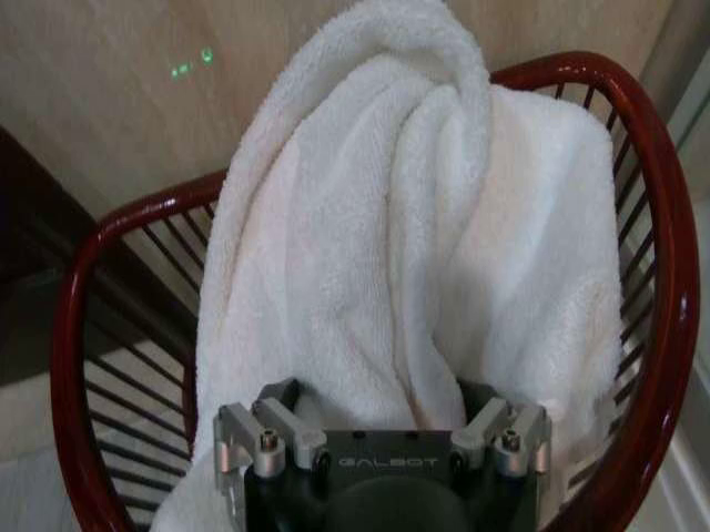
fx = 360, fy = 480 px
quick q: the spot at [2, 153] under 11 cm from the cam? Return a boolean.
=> False
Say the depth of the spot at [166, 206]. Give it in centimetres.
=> I'd estimate 27.3 cm.
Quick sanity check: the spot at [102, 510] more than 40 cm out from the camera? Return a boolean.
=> False
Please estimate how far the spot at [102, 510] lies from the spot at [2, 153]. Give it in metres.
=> 0.200 m or so.
